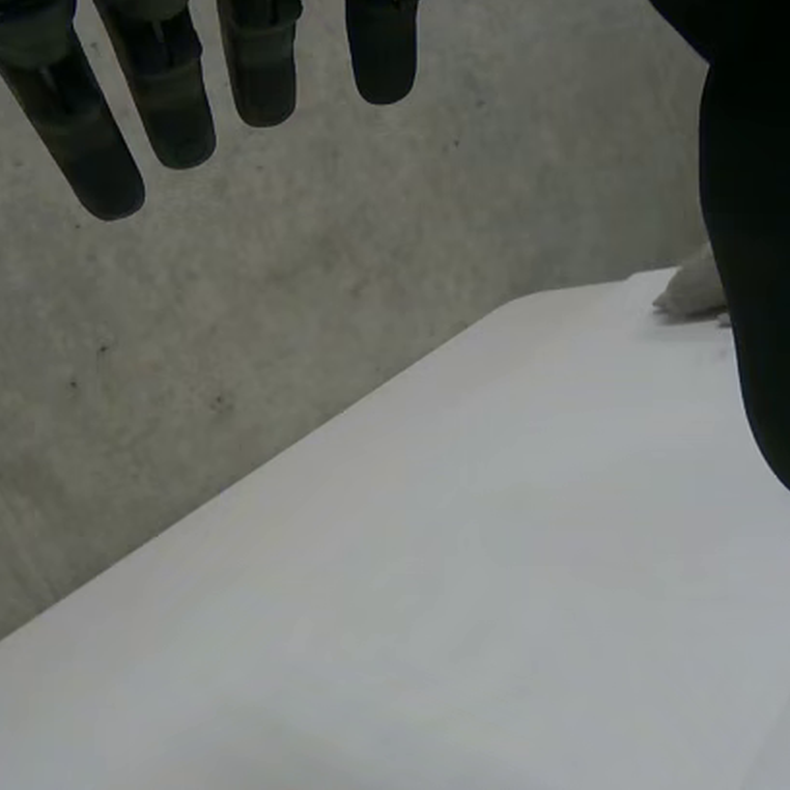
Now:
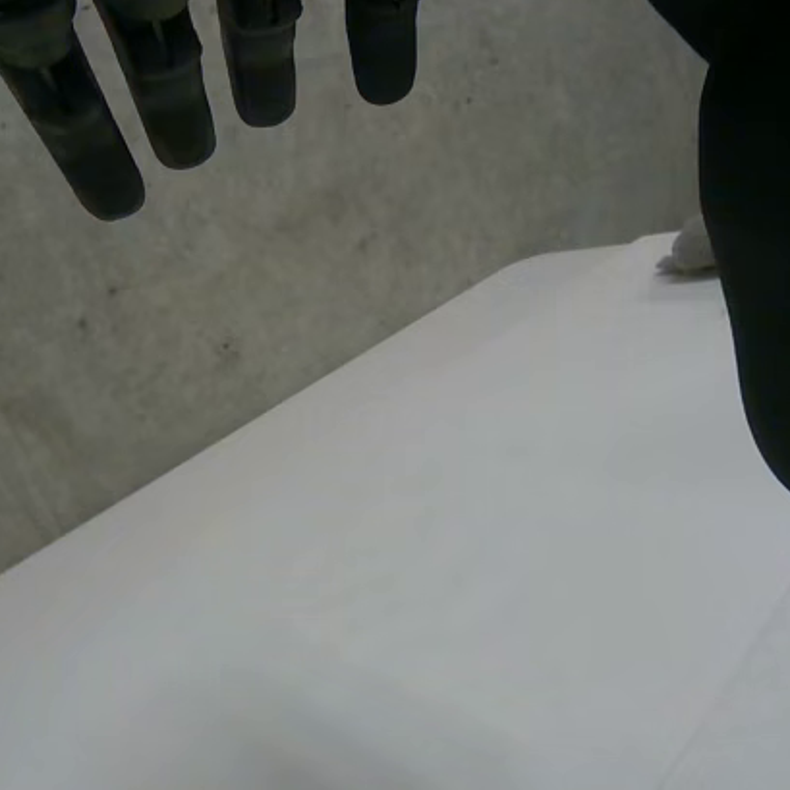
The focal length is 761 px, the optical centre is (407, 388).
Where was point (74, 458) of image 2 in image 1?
[67, 522]
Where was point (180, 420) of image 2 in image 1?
[175, 477]
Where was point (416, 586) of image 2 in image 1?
[421, 658]
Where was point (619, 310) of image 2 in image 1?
[616, 351]
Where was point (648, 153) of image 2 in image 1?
[636, 187]
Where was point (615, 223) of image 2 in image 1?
[607, 257]
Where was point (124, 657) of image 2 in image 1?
[120, 741]
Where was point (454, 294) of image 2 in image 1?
[449, 336]
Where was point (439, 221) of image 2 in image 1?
[431, 264]
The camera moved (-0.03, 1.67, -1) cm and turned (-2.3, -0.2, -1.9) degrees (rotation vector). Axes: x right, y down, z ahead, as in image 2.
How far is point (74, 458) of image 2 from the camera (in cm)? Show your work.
In image 1: (67, 522)
Lens distortion: small
Corrected for the turn = (67, 522) rotated by (2.3, 0.2, 1.9) degrees = (68, 479)
Shift in y = 479 - 458 = 21 px
Pixels from centre = 479 - 388 = 91 px
Depth = (focal length * move down - pixels from centre * move ahead) / shift = (761 * 1.67 - 91 * (-1)) / 21 = (1270.87 - (-91)) / 21 = 1361.87 / 21 = 64.9 cm
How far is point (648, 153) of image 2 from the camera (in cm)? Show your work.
In image 1: (636, 187)
Lens distortion: small
Corrected for the turn = (636, 187) rotated by (2.3, 0.2, 1.9) degrees = (649, 162)
Shift in y = 162 - 153 = 9 px, too small to triangulate
Estimated depth: about 120.3 cm
